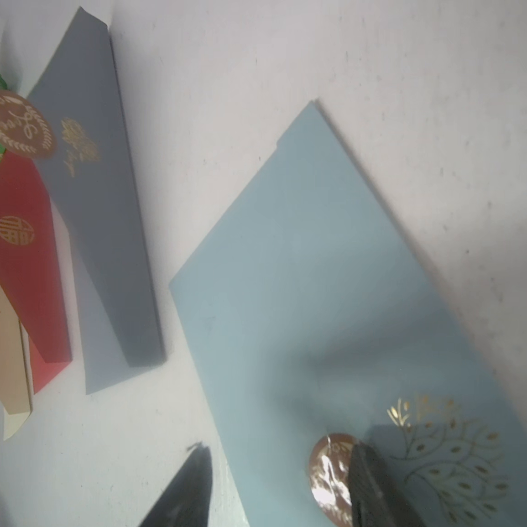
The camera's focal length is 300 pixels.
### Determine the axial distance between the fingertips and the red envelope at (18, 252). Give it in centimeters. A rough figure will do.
17 cm along the approach axis.

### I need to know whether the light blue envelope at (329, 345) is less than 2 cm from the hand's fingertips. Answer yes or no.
No.

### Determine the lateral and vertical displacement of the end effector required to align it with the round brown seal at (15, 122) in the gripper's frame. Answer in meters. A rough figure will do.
It's 0.12 m left and 0.09 m up in the gripper's frame.

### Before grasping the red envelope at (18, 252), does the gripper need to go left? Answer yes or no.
Yes.

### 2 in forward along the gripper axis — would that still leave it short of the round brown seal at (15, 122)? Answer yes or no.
Yes.

